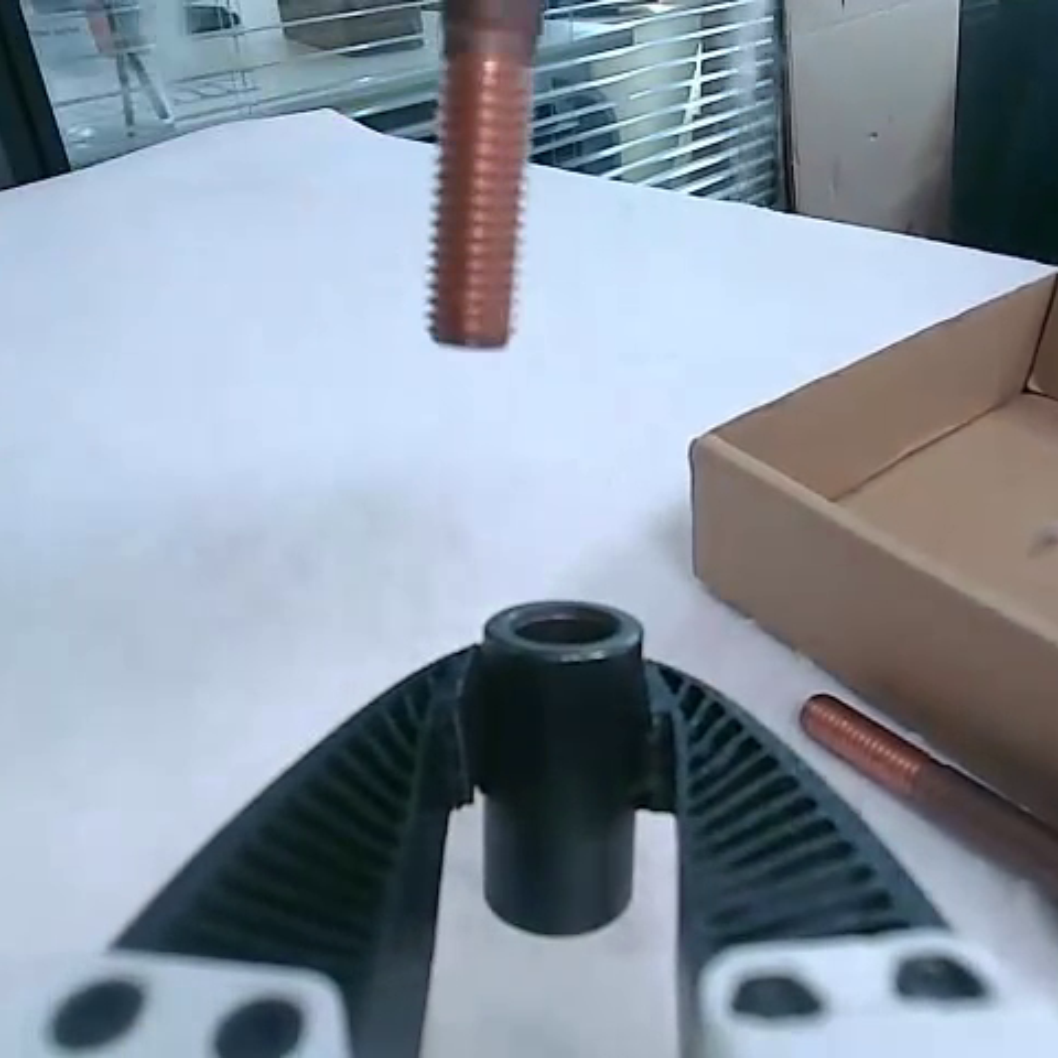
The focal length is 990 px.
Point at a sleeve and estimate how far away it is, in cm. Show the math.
Position in the image: (560, 772)
Opposite edges: (556, 602), (556, 935)
Apparent size = 935 − 602 = 333 px
Actual size ≈ 4.3 cm
Depth = focal length × actual size / apparent size = 990 × 4.3 / 333 = 12.8 cm
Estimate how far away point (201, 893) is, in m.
0.087
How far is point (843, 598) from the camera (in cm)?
22.6
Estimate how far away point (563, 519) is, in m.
0.309
